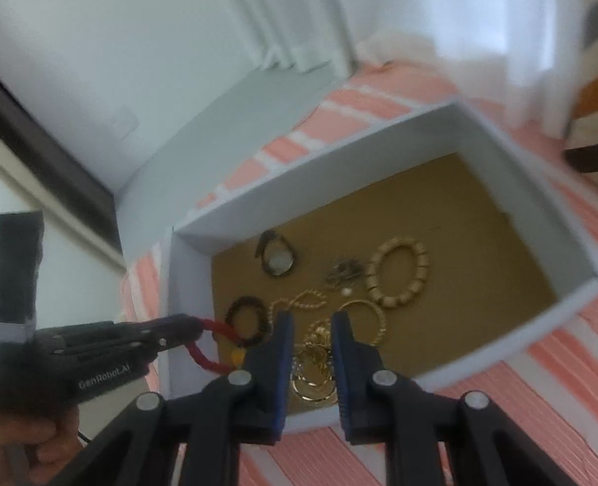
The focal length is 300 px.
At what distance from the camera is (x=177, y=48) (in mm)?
740

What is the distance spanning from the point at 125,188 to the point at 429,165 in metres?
0.87

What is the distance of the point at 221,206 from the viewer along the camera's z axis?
0.41 metres

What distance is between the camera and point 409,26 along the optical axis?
46.4 cm

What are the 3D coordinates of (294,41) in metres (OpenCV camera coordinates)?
(-0.017, -0.539, 0.678)

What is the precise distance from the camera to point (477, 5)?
0.29 meters

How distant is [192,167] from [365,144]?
1.608 feet

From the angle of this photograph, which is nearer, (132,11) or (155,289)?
(155,289)

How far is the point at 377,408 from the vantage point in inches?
2.71

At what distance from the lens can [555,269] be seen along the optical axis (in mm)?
246

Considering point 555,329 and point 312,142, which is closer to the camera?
point 555,329

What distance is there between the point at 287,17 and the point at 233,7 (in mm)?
231

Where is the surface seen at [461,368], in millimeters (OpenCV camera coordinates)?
(127, 100, 198)

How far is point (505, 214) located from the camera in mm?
329

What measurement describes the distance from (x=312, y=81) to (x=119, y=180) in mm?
688

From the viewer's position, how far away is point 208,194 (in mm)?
615

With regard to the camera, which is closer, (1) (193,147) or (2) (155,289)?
(2) (155,289)

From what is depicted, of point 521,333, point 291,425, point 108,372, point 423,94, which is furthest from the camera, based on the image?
point 423,94

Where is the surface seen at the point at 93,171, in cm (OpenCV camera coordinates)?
(-66.7, -22.6, 79.1)

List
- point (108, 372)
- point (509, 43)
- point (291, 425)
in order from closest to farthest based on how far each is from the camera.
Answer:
1. point (108, 372)
2. point (291, 425)
3. point (509, 43)

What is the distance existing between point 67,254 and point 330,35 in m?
0.97

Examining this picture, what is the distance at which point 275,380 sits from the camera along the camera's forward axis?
7.9 centimetres

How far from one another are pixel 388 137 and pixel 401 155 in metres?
0.04
